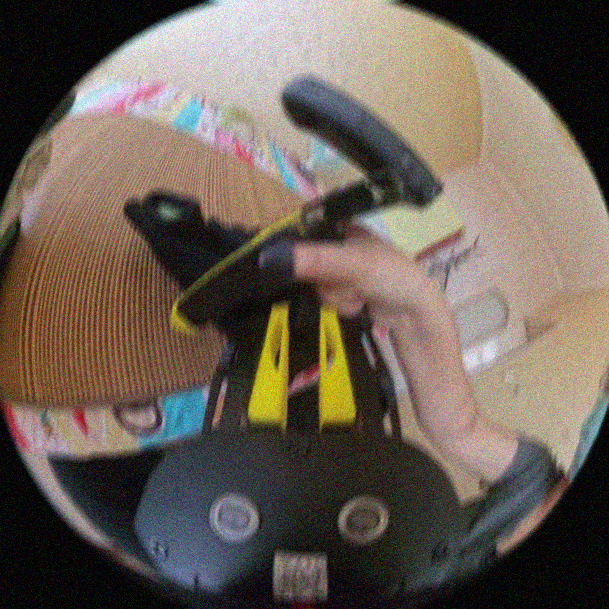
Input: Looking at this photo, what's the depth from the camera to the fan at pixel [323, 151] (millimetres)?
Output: 1121 mm
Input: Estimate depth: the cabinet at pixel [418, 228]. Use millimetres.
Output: 1861 mm
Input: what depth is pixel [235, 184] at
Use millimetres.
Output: 495 mm
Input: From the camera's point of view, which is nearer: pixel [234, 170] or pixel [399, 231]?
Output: Pixel [234, 170]
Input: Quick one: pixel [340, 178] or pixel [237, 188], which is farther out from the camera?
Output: Pixel [340, 178]
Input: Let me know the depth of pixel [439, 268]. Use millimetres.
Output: 1901 mm
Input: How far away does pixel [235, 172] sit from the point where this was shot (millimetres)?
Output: 525 mm
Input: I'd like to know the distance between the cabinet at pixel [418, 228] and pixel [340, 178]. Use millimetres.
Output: 1129 mm
